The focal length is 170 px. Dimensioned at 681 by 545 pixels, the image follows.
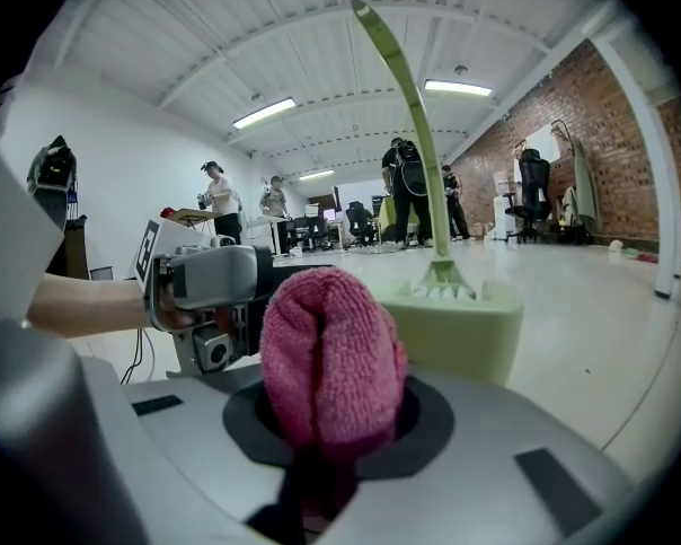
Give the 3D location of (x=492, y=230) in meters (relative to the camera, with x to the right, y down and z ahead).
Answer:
(3.048, -0.819, 2.673)

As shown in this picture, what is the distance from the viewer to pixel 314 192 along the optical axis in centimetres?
578.1

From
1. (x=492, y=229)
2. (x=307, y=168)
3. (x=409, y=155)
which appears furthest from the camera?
(x=307, y=168)

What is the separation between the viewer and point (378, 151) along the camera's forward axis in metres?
4.546

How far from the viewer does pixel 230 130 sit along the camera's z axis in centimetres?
260.7

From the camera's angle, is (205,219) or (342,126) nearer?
(205,219)

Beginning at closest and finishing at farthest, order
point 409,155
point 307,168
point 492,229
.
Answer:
point 409,155, point 492,229, point 307,168

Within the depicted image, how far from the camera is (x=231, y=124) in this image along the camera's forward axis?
8.021 feet

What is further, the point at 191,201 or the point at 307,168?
the point at 307,168

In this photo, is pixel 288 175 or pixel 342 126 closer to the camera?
pixel 342 126

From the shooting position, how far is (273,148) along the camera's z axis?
3.743 meters

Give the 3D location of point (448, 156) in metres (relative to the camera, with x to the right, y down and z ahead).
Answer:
(3.544, -3.797, 4.327)

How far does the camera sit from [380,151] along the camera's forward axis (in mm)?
4528

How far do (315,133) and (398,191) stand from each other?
124.02 inches

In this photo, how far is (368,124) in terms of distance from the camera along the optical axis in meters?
3.209

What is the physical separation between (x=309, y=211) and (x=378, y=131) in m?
2.750

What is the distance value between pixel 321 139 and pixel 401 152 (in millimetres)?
3079

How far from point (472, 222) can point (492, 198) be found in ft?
3.339

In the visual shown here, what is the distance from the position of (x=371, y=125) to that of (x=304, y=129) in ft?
5.211

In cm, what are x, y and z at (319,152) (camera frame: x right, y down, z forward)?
(-61.9, -352.5, 434.7)

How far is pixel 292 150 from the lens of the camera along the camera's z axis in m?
4.033

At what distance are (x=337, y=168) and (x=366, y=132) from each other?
6.456 ft

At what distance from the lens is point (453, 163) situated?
13.469 feet
